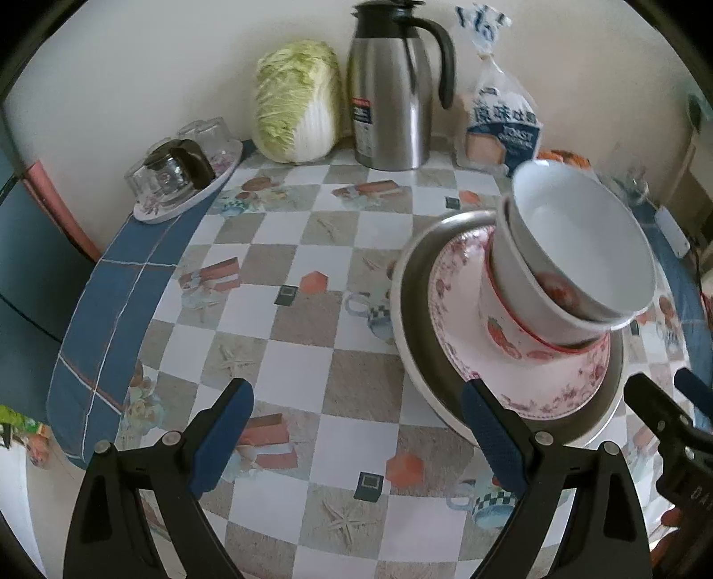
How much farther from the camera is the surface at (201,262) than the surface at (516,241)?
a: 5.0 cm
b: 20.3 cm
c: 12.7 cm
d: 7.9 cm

b

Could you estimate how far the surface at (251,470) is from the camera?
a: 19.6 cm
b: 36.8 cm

a

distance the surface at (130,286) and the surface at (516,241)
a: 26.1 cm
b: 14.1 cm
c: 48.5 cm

c

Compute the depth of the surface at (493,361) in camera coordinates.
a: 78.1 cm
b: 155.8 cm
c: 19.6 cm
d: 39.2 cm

c

